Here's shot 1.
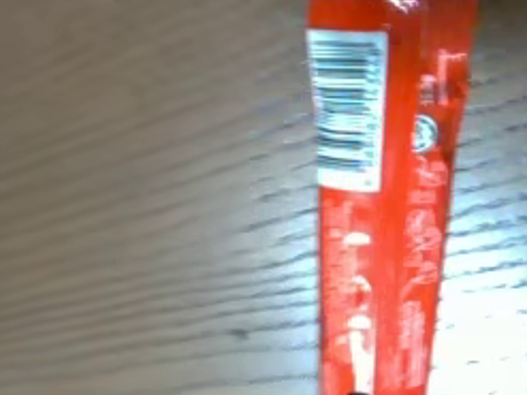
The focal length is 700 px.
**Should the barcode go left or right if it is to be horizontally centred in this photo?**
left

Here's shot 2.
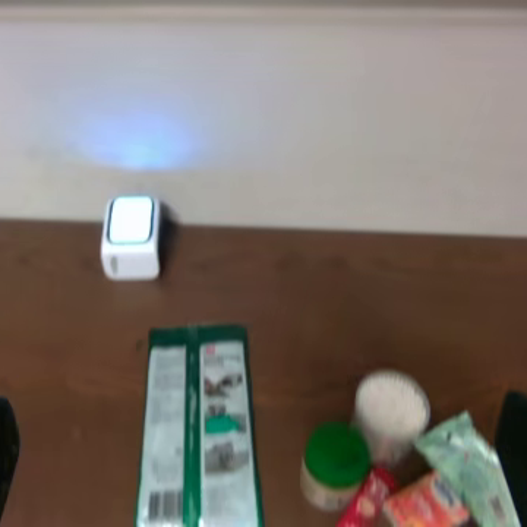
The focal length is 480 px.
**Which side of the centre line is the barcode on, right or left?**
left

